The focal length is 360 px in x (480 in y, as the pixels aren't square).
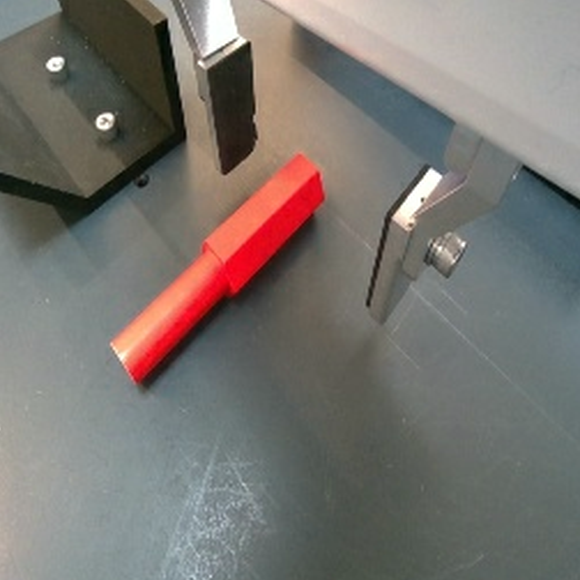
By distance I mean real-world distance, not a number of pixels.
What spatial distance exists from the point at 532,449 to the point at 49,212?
0.723 feet

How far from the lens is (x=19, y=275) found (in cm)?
15.3

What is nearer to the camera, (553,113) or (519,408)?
(553,113)

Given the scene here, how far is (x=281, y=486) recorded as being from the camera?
12.5 cm

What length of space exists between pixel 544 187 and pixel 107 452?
0.743 ft

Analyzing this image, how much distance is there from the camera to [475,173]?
85 millimetres

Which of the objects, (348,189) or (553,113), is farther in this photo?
(348,189)

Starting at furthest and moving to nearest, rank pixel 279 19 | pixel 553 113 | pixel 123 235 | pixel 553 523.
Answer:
1. pixel 279 19
2. pixel 123 235
3. pixel 553 523
4. pixel 553 113

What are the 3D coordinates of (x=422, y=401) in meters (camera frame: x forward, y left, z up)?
(0.140, -0.051, -0.033)

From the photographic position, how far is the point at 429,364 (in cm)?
14.6

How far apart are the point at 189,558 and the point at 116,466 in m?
0.036

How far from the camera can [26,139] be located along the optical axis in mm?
164

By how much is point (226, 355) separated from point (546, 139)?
0.114m

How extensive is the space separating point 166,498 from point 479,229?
0.165 meters

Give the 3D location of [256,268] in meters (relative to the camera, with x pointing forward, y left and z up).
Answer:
(0.148, 0.014, 0.007)

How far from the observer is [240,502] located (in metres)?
0.122

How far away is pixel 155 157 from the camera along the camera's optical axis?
0.599 feet

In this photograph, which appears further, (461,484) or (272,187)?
(272,187)

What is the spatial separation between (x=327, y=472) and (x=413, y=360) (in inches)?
1.95

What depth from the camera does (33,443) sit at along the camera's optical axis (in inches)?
4.96

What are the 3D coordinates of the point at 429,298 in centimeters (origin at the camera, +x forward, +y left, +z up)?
(15.9, -6.1, -0.3)

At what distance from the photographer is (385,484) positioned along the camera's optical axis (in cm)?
12.7

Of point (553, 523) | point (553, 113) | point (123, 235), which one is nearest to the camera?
point (553, 113)
